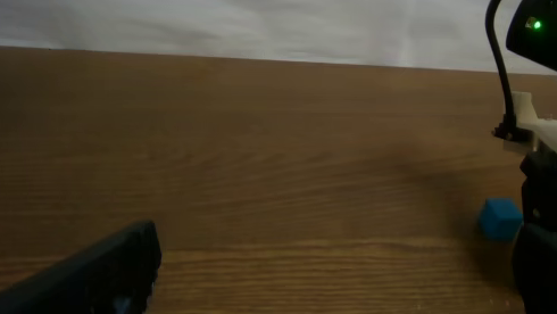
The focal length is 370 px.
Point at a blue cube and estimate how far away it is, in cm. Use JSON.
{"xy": [500, 219], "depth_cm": 33.2}
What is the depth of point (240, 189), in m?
0.357
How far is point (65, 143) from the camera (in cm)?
37.9
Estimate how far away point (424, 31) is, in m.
0.652
